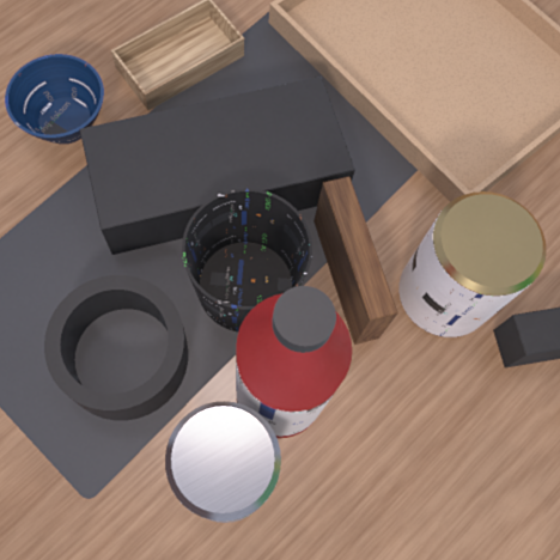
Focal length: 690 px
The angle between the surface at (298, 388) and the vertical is 26 degrees.
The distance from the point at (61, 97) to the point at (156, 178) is 5.8 inches.
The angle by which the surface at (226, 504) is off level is 0 degrees.
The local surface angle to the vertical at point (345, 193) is 90 degrees.
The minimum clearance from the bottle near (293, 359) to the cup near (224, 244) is 0.5 inches.
